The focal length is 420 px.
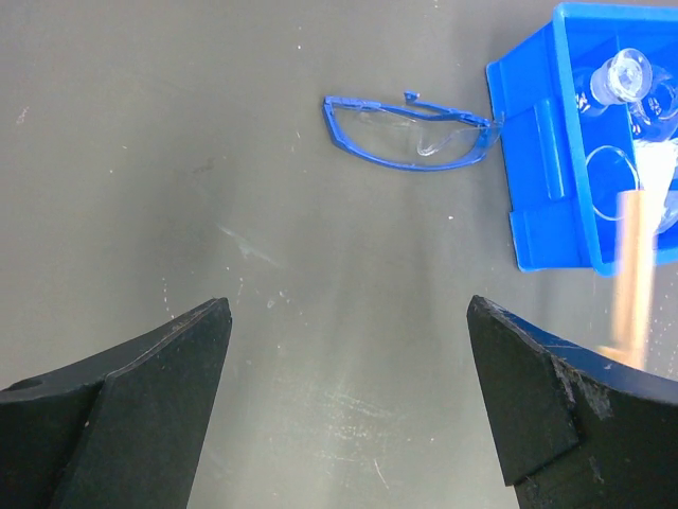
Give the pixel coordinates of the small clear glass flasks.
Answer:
(625,80)

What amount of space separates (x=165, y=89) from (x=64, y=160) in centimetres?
8.1

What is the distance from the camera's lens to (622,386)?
0.072m

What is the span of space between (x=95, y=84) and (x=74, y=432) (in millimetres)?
275

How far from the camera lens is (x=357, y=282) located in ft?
1.059

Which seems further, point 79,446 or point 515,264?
point 515,264

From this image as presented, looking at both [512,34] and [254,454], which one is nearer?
[254,454]

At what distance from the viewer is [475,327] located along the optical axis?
0.140m

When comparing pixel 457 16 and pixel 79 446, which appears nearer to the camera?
pixel 79 446

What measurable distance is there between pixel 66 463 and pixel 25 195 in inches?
10.04

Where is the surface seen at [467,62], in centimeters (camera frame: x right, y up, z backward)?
(10.9, 17.1, -36.4)

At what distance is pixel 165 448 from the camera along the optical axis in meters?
0.099

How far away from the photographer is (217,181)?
292mm

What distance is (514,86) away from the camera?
34.0 centimetres

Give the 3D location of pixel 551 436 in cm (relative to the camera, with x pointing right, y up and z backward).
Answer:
(4.4, -3.8, -8.7)

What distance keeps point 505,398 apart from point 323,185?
0.232 meters

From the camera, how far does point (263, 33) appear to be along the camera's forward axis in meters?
0.307

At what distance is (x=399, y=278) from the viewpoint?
334mm
